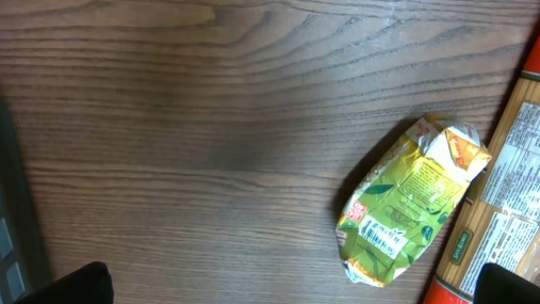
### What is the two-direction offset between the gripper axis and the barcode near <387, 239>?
The sideways and vertical offset from the gripper's axis to the barcode near <387, 239> is 75 millimeters right and 97 millimeters down.

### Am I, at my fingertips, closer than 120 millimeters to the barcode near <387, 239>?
no

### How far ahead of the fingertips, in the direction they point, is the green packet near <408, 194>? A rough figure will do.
Something like 138 millimeters.

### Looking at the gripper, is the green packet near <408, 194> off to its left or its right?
That's right.

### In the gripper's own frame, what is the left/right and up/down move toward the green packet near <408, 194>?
Move the gripper 85 millimeters right and 57 millimeters down.

